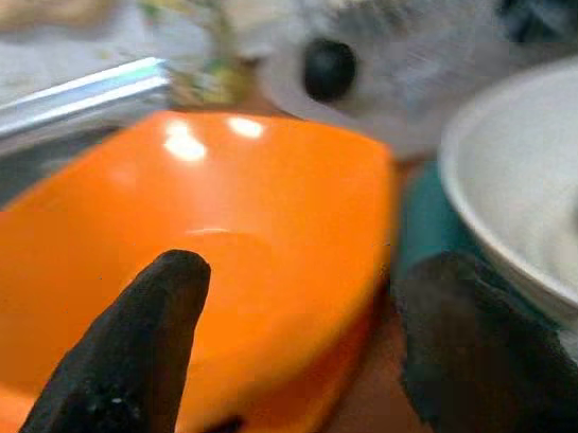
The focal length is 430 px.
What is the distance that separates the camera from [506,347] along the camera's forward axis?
2.61 inches

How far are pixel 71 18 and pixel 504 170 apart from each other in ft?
1.59

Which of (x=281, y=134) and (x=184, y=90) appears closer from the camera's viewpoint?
(x=281, y=134)

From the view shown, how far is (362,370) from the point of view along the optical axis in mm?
187

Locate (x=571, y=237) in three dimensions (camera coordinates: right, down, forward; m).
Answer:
(0.124, 0.009, 0.192)

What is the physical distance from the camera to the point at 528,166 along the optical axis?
205 millimetres

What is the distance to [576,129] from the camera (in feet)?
0.68

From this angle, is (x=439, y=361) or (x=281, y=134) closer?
(x=439, y=361)

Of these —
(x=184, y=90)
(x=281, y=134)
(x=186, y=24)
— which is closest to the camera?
(x=281, y=134)

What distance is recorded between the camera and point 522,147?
204 mm

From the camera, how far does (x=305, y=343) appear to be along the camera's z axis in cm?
13.1

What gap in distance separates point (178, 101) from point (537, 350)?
447 millimetres

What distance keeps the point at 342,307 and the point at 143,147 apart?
18.0 centimetres

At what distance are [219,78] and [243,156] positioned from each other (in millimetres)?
200

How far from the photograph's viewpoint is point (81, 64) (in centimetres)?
51.8

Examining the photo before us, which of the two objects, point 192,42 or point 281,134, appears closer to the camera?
point 281,134

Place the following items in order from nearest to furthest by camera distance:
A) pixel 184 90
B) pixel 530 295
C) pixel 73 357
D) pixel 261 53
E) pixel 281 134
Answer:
pixel 73 357
pixel 530 295
pixel 281 134
pixel 184 90
pixel 261 53

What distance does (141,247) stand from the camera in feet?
0.83

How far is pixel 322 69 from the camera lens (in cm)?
32.8

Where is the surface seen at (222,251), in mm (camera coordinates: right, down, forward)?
(-40, 21, 251)

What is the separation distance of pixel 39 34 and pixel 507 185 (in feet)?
1.74

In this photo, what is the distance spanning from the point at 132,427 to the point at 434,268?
6.4 cm

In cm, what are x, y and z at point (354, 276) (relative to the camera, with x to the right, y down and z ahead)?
(2.3, 2.1, 15.1)
